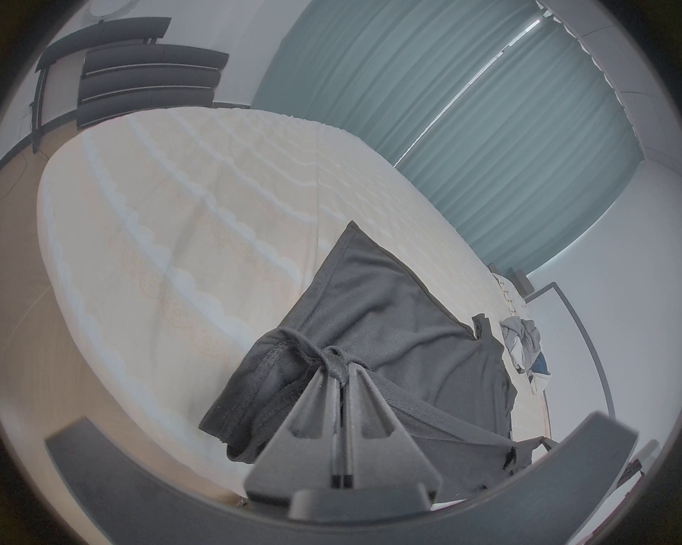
Q1. Need depth of the surface at (202, 373) from the camera. Reply in plain English.
A1. The surface at (202, 373) is at a depth of 3.6 inches.

Q2. Need depth of the surface at (194, 307) from the camera. Reply in plain English.
A2. The surface at (194, 307) is at a depth of 4.3 inches.

Q3. Need depth of the surface at (198, 171) from the camera. Reply in plain English.
A3. The surface at (198, 171) is at a depth of 6.8 inches.

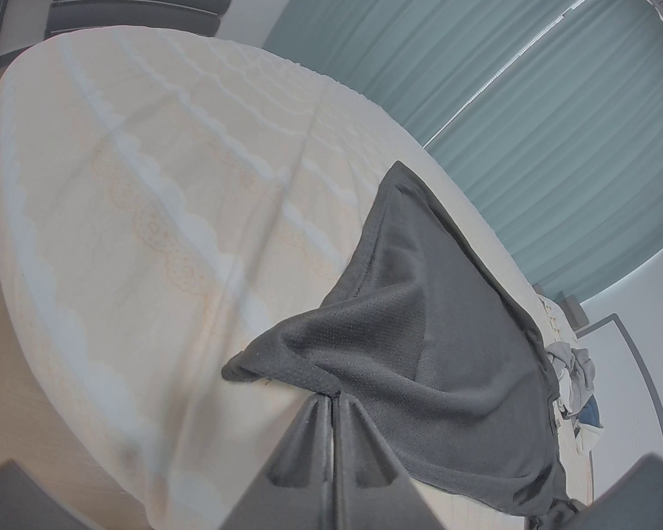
Q4. Need depth of the surface at (374, 71) from the camera. Reply in plain English.
A4. The surface at (374, 71) is at a depth of 52.9 inches.

Q5. Need depth of the surface at (155, 323) from the camera. Reply in plain English.
A5. The surface at (155, 323) is at a depth of 3.1 inches.

Q6. Need depth of the surface at (272, 354) from the camera. Reply in plain English.
A6. The surface at (272, 354) is at a depth of 3.6 inches.

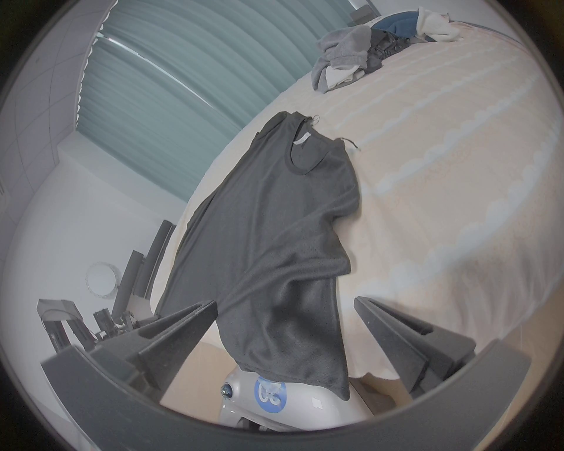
Q7. Need depth of the surface at (397, 165) from the camera. Reply in plain English.
A7. The surface at (397, 165) is at a depth of 4.5 inches.

Q8. Need depth of the surface at (350, 326) from the camera. Reply in plain English.
A8. The surface at (350, 326) is at a depth of 3.4 inches.

Q9. Need depth of the surface at (344, 317) from the camera. Reply in plain English.
A9. The surface at (344, 317) is at a depth of 3.6 inches.

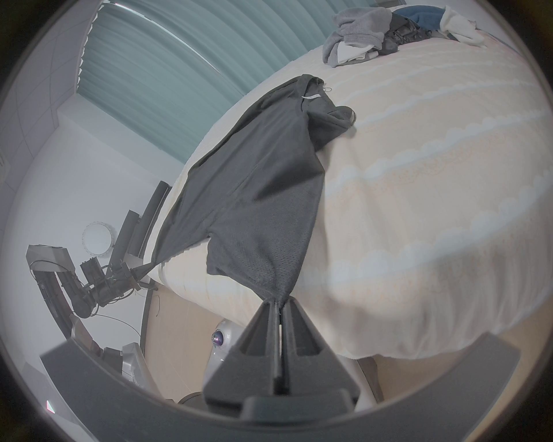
Q10. Need depth of the surface at (319, 211) from the camera. Reply in plain English.
A10. The surface at (319, 211) is at a depth of 4.9 inches.

Q11. Need depth of the surface at (270, 232) from the camera. Reply in plain English.
A11. The surface at (270, 232) is at a depth of 5.3 inches.

Q12. Need depth of the surface at (181, 162) from the camera. Reply in plain English.
A12. The surface at (181, 162) is at a depth of 88.0 inches.

